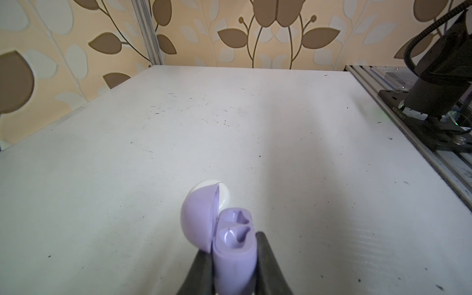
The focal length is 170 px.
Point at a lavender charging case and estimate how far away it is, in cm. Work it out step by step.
Location: (223, 234)
Edge pixels: (204, 251), (253, 224)
Apparent span = sqrt((253 - 204)**2 + (251 - 224)**2) = 56 px
Physical span ~ 2.8 cm
Distance = focal length * physical span / apparent span = 170 * 2.8 / 56 = 8.5 cm
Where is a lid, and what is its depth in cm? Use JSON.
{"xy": [199, 211], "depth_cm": 7.9}
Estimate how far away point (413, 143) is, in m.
0.273
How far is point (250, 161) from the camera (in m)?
0.257
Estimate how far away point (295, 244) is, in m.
0.170
